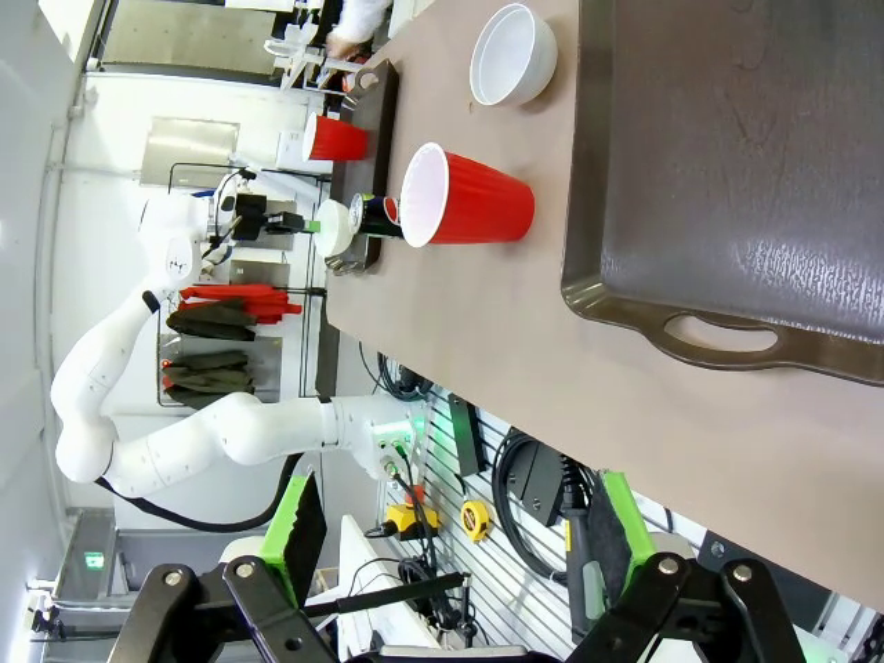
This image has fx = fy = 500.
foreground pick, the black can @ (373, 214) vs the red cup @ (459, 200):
red cup
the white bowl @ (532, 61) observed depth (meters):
0.40
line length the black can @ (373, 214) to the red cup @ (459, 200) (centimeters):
20
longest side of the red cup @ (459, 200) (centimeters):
12
